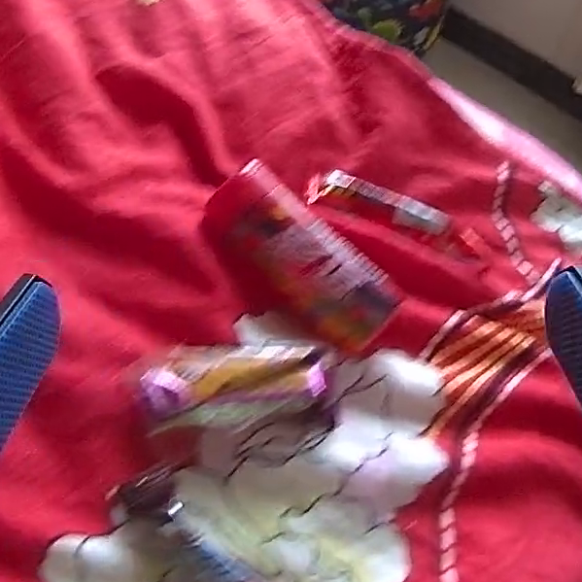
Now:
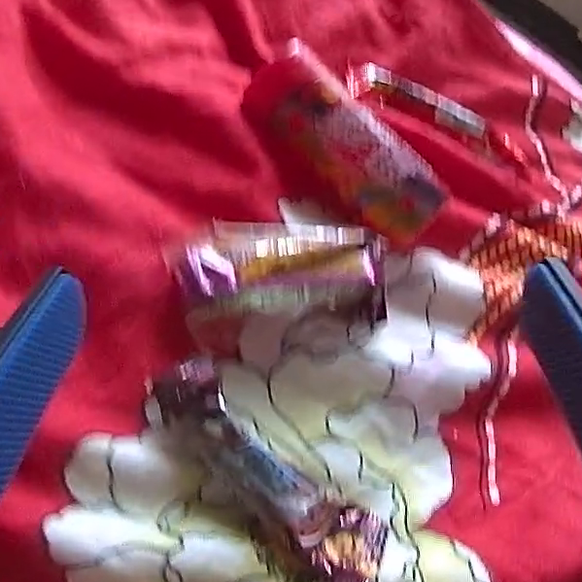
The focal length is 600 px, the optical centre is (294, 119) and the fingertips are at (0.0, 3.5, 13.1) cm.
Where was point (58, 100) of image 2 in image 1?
[28, 229]
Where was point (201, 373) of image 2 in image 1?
[160, 481]
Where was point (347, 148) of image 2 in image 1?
[298, 264]
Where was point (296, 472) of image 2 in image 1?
[248, 567]
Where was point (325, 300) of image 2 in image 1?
[276, 412]
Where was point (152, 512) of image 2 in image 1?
out of view
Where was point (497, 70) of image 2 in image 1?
[463, 160]
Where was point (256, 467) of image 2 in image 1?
[208, 564]
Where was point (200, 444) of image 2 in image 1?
[158, 544]
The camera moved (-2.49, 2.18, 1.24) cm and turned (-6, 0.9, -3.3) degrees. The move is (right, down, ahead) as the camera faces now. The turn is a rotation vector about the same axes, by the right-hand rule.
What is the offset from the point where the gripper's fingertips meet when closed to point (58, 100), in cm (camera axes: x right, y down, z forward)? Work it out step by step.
In image 1: (28, 229)
Lens distortion: too large to triangulate
Depth by eye ≈ 21.4 cm
Right of the camera ≈ -8.9 cm
Down from the camera ≈ -0.7 cm
Offset = (right, down, depth) - fingertips = (-8.9, -0.7, 21.4) - (0.0, 3.5, 13.1) = (-8.9, -4.2, 8.3) cm
Between the fingers? no
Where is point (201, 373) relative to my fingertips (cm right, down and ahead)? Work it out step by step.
In image 1: (160, 481)
Lens distortion: too large to triangulate
Depth by eye ≈ 15.7 cm
Right of the camera ≈ -2.6 cm
Down from the camera ≈ 7.2 cm
Offset = (right, down, depth) - fingertips = (-2.6, 7.2, 15.7) - (0.0, 3.5, 13.1) = (-2.6, 3.7, 2.6) cm
Between the fingers? no
